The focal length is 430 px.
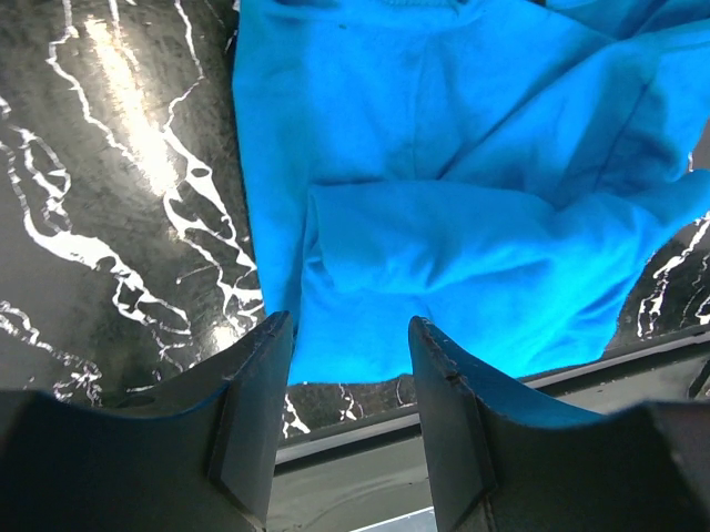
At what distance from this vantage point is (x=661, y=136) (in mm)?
197

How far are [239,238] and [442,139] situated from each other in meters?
0.103

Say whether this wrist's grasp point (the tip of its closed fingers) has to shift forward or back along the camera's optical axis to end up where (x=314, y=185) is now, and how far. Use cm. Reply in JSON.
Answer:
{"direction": "forward", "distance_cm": 3.5}

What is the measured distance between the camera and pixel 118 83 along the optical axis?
6.13 inches

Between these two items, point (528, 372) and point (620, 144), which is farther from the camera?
point (528, 372)

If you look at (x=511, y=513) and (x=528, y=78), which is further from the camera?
(x=528, y=78)

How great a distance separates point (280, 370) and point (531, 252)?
0.108 metres

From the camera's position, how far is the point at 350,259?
167 mm

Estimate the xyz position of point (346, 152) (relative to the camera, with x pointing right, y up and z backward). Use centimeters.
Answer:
(-0.4, 4.9, -18.2)

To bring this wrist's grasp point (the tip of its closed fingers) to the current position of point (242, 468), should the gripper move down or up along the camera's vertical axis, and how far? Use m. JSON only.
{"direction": "down", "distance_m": 0.021}

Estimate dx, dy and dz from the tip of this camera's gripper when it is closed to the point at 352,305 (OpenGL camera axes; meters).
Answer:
(0.000, 0.003, -0.057)

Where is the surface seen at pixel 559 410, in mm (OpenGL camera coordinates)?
(34, -23, -71)

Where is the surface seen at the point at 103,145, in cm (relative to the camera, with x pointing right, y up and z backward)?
(-9.8, 4.8, -16.6)

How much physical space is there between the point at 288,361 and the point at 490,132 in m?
0.131

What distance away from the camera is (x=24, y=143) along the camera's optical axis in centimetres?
15.9

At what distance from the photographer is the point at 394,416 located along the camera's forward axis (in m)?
0.319

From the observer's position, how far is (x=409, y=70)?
0.170 metres

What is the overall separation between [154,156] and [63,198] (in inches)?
1.62

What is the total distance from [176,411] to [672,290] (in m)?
0.359

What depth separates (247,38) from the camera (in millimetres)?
145

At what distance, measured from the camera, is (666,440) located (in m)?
0.034

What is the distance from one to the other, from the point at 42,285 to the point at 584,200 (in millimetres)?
243

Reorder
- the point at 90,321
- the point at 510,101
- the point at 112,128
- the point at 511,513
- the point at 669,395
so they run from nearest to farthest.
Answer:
the point at 511,513
the point at 112,128
the point at 510,101
the point at 90,321
the point at 669,395

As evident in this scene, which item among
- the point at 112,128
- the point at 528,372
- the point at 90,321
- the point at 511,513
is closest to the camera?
the point at 511,513

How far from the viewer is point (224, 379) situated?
87mm

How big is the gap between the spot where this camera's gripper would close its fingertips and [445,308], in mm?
68
